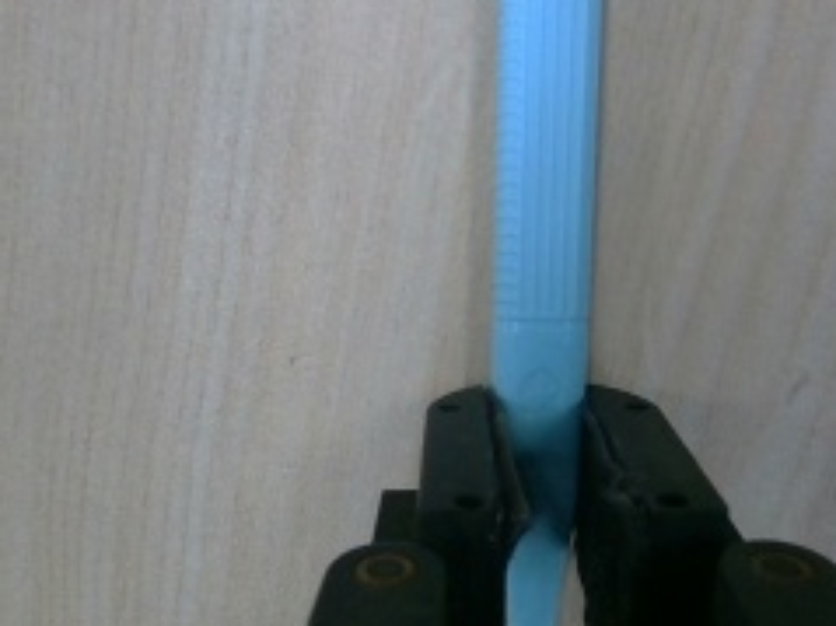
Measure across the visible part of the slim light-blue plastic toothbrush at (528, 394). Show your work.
True size ~ 1.0 cm
Opposite edges: (495, 393), (582, 396)
Apparent size = sqrt((582 - 495)**2 + (396 - 393)**2) = 87 px
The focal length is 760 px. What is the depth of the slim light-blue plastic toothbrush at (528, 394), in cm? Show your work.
Distance = focal length * true size / apparent size = 760 * 1.0 / 87 = 8.7 cm
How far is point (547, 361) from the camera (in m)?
0.089
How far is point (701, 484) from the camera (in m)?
0.075
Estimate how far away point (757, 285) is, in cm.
10.6
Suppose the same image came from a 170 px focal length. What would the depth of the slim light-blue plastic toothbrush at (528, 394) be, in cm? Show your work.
Distance = focal length * true size / apparent size = 170 * 1.0 / 87 = 2.0 cm
